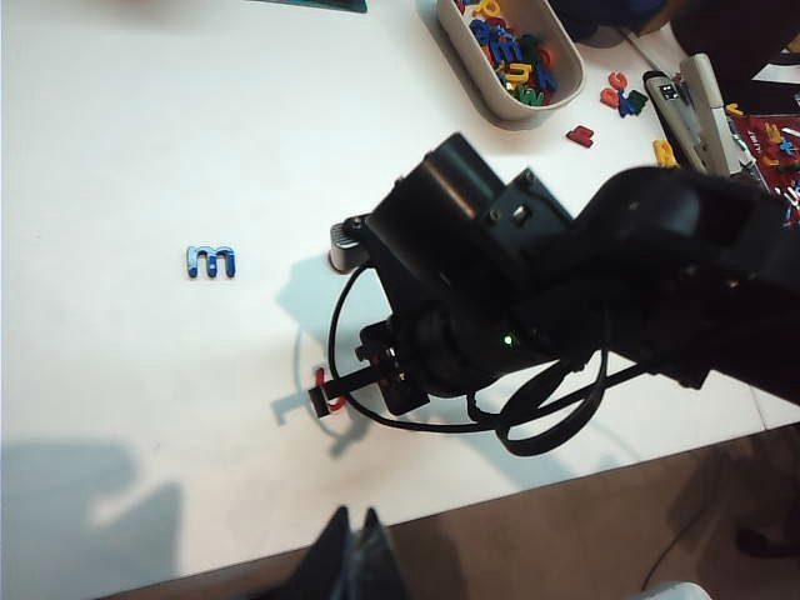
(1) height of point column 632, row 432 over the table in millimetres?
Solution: 0
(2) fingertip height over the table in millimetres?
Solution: 325
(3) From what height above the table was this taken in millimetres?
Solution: 424
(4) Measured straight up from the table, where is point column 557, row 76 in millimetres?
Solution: 31
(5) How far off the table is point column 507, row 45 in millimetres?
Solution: 25
